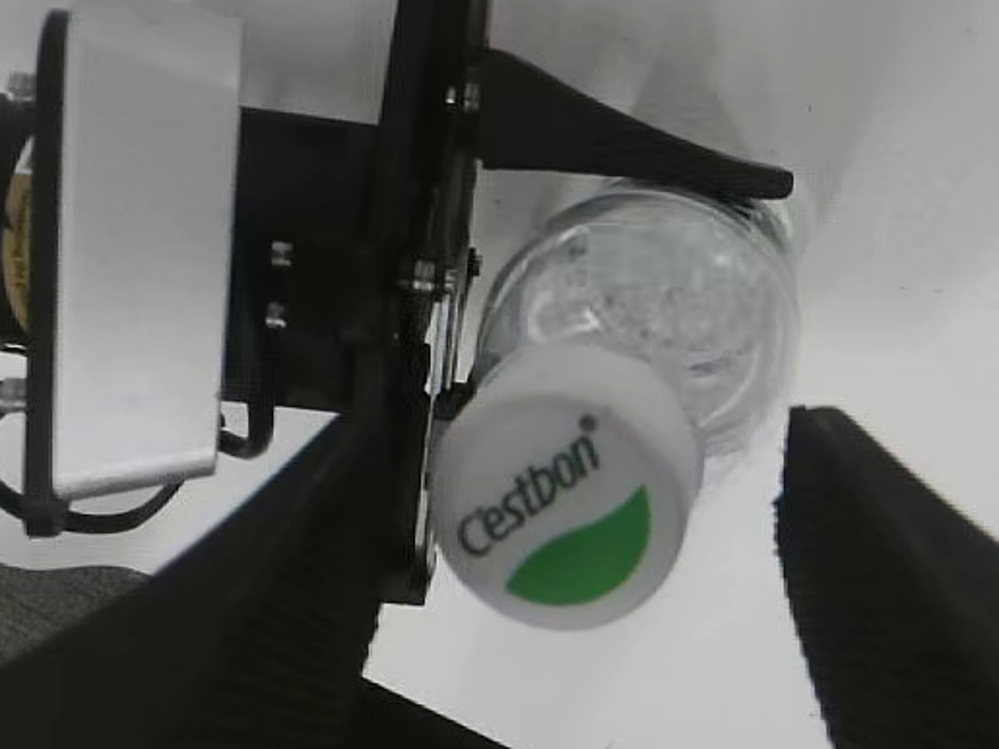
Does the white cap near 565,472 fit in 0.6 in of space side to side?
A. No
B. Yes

A.

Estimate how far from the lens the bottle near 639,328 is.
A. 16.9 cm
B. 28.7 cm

A.

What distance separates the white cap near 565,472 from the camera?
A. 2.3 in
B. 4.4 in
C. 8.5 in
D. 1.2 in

B.

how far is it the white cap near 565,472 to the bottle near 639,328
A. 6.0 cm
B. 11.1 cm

A.

